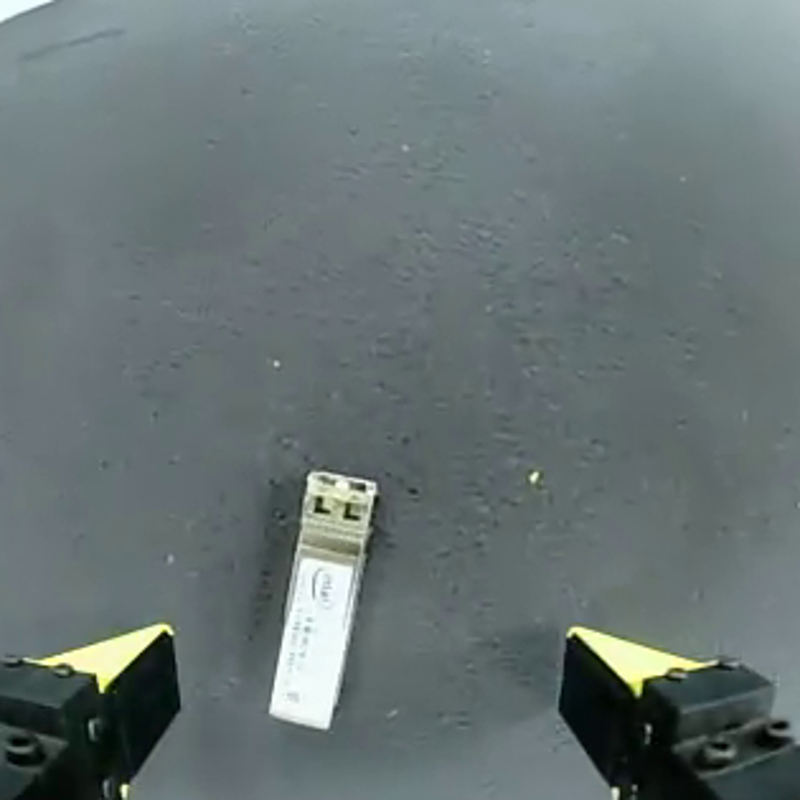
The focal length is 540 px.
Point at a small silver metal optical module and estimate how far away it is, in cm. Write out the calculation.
Position in the image: (323, 636)
Edges: (287, 594), (357, 606)
Size in pixels = √((357 − 287)² + (606 − 594)²) = 71 px
Actual size ≈ 1.5 cm
Distance from the camera = focal length × actual size ÷ size in pixels = 540 × 1.5 ÷ 71 = 11.4 cm
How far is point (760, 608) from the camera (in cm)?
10.3
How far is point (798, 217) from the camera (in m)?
0.109
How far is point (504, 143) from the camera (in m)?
0.117
